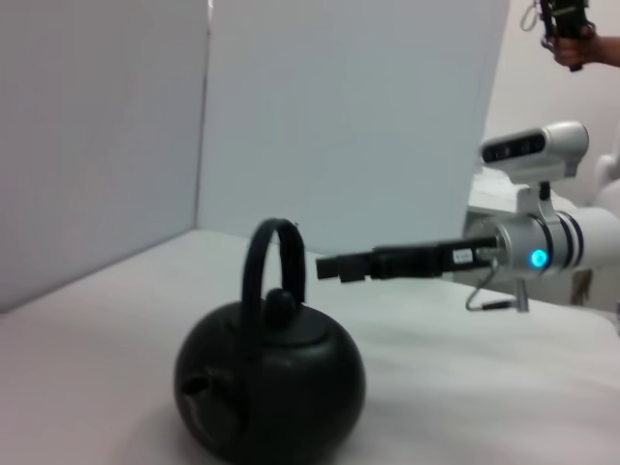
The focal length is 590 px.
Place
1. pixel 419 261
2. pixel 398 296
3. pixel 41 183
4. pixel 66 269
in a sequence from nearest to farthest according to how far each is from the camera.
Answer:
pixel 419 261 → pixel 41 183 → pixel 66 269 → pixel 398 296

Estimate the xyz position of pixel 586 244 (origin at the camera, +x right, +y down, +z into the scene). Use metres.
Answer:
(0.235, 0.008, 0.494)

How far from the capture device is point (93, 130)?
641 millimetres

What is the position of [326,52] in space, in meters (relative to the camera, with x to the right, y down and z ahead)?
(0.032, -0.249, 0.808)

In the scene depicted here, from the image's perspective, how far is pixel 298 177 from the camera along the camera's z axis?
0.86 m

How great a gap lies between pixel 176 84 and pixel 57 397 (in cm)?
47.0

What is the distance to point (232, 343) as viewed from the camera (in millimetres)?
373

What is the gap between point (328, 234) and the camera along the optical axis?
87.3 cm

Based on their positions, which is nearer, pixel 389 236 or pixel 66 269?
pixel 66 269

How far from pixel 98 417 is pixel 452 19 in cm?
62.0

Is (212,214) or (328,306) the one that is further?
(212,214)

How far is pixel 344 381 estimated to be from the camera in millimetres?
381

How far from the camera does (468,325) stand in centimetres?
67.7

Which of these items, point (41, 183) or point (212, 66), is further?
point (212, 66)

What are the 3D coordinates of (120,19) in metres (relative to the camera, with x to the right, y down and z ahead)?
(-0.198, -0.234, 0.646)

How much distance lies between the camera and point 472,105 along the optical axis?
77.3cm

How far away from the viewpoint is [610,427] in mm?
497

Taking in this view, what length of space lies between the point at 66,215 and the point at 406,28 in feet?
1.57

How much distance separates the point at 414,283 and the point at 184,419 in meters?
0.47

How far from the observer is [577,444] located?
46.6 cm

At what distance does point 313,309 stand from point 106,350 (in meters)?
0.21

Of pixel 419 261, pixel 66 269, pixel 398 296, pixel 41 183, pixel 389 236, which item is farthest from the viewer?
pixel 389 236

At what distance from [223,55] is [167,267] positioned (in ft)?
1.06
